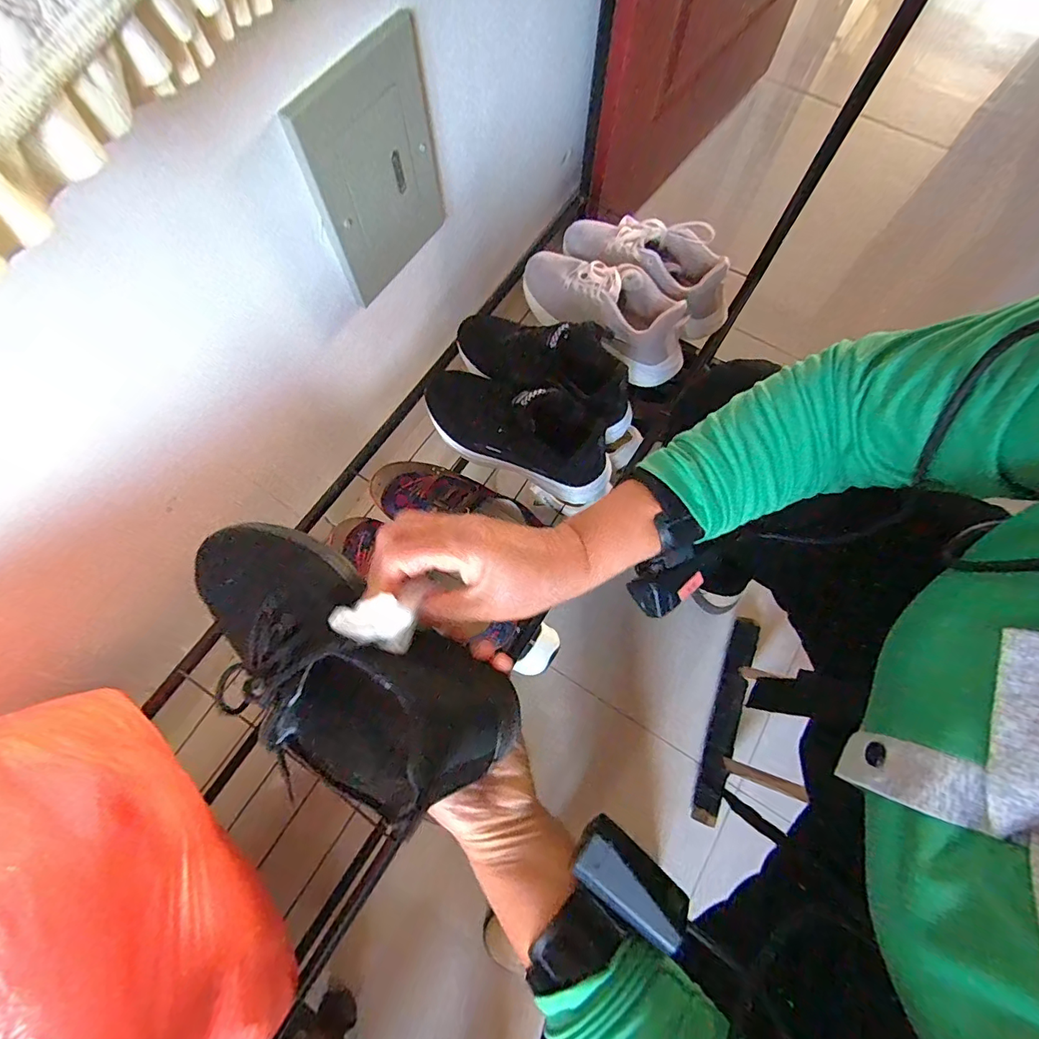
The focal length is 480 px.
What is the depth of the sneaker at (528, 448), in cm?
56.3
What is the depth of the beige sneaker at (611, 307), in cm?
62.2
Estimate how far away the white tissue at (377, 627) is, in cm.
28.2
